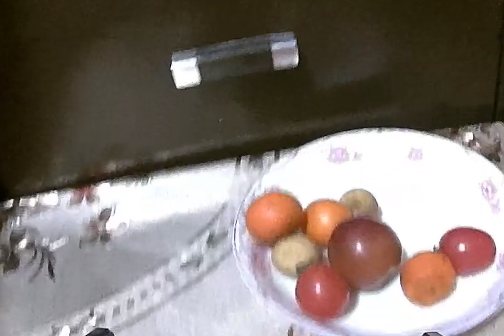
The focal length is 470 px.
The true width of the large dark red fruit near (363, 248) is 4.0 centimeters.
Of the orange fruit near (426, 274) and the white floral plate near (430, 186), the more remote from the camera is the white floral plate.
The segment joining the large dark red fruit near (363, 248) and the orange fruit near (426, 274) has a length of 3.6 centimeters.
